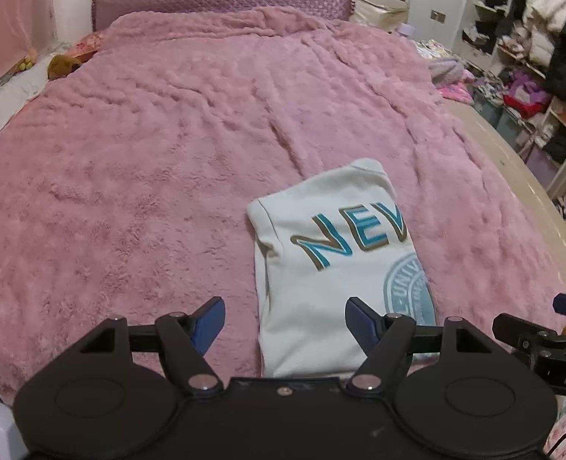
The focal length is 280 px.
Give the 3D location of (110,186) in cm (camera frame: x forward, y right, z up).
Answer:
(41.2, -29.1, 7.6)

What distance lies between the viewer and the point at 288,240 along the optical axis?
358 millimetres

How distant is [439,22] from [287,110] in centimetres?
212.0

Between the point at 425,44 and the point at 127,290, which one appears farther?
the point at 425,44

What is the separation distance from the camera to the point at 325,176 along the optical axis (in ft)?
1.438

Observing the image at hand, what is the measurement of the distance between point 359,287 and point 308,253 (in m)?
0.075

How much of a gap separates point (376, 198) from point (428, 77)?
0.821m

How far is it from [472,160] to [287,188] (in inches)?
18.09

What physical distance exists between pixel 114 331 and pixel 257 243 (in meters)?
0.289

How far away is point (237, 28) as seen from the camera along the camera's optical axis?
113.3cm

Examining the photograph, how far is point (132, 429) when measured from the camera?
0.133ft

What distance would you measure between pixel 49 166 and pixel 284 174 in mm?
493

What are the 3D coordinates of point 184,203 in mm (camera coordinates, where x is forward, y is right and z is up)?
(407, -148, 40)

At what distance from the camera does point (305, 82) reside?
2.334ft

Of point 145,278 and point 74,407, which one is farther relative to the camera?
point 145,278

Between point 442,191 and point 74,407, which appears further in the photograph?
point 442,191

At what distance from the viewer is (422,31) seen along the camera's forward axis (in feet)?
5.285

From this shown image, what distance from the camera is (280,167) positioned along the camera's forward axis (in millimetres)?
475

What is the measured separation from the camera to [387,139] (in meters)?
0.557

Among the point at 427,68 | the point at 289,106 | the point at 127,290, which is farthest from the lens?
the point at 427,68

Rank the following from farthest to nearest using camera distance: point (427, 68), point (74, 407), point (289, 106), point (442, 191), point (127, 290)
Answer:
point (427, 68) → point (289, 106) → point (442, 191) → point (127, 290) → point (74, 407)

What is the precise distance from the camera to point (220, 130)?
53.4cm

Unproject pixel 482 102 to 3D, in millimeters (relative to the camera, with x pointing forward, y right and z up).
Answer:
(1563, 1492, 968)
